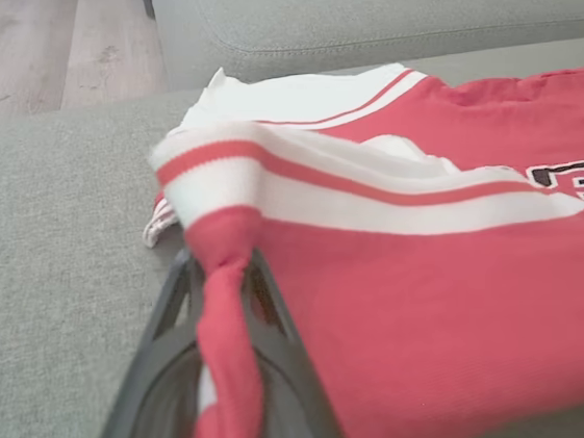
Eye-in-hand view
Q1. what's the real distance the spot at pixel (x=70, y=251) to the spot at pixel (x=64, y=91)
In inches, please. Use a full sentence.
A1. The segment joining the spot at pixel (x=70, y=251) and the spot at pixel (x=64, y=91) has a length of 45.9 inches.

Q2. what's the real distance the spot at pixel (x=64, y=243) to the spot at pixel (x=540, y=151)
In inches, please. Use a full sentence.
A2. The segment joining the spot at pixel (x=64, y=243) and the spot at pixel (x=540, y=151) has a length of 9.1 inches.

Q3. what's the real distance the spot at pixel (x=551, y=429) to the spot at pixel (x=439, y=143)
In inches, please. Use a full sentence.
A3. The segment joining the spot at pixel (x=551, y=429) and the spot at pixel (x=439, y=143) has a length of 5.9 inches.

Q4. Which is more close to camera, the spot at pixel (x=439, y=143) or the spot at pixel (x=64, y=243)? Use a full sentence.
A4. Between the spot at pixel (x=64, y=243) and the spot at pixel (x=439, y=143), the nearer to the camera turns out to be the spot at pixel (x=64, y=243).

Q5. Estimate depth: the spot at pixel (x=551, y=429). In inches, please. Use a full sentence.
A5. Looking through the camera, the spot at pixel (x=551, y=429) is about 6.3 inches away.

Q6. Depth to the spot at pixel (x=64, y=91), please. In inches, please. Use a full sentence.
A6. The spot at pixel (x=64, y=91) is at a depth of 47.9 inches.

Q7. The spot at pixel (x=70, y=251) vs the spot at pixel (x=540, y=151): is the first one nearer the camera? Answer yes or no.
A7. Yes.

